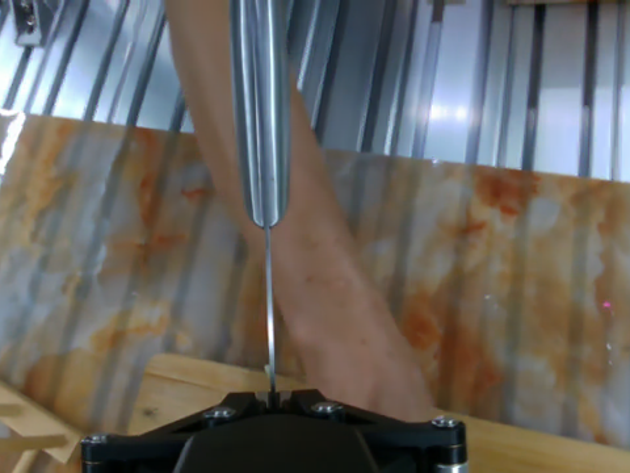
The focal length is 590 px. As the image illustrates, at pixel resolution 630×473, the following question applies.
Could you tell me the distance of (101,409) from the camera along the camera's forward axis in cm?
42.6

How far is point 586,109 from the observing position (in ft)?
1.529

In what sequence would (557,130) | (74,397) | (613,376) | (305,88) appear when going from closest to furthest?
(613,376), (74,397), (557,130), (305,88)

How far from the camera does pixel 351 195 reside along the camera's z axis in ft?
1.515

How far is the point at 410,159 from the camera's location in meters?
0.467

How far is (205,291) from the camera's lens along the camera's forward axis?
1.469 ft

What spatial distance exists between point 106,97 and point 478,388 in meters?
0.384

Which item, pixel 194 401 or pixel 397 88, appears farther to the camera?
pixel 397 88

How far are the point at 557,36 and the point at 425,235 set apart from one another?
0.651ft

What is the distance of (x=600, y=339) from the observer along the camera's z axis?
411mm

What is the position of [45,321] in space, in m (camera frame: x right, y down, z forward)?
(-0.211, 0.066, 0.453)

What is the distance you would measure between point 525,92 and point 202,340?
31.4cm

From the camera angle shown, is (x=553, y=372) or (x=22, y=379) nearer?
(x=553, y=372)

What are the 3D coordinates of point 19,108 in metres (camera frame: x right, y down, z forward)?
(-0.265, -0.115, 0.521)

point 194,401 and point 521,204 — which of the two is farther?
point 521,204

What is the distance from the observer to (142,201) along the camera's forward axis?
47.8cm

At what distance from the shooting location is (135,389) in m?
0.429

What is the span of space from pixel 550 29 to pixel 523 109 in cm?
7.6

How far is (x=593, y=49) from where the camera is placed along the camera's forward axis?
0.482 metres

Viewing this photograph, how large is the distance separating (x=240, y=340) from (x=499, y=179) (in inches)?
8.94

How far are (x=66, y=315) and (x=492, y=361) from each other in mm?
318

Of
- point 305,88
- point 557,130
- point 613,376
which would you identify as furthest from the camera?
point 305,88

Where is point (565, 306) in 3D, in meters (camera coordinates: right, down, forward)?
(0.171, 0.048, 0.420)
